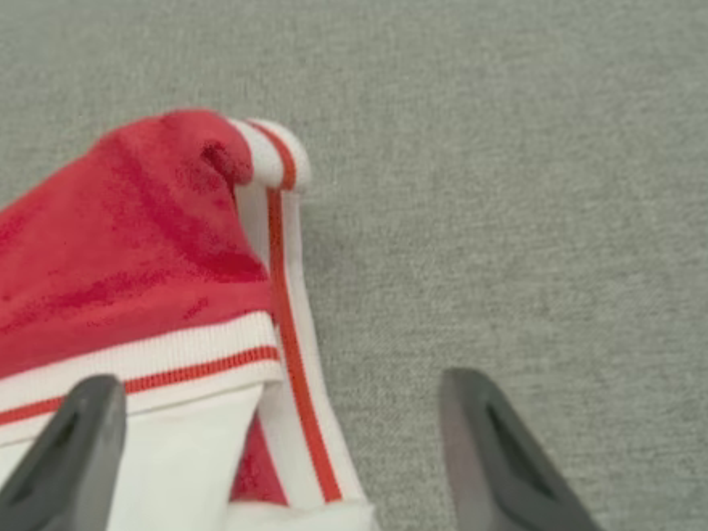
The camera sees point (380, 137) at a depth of 8.9 inches.
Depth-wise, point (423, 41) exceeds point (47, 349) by 4.0 inches.
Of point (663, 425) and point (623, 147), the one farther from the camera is point (623, 147).
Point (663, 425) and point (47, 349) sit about 4.9 inches from each other.
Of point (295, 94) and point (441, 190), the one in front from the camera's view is point (441, 190).
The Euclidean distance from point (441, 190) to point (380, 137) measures 1.1 inches.
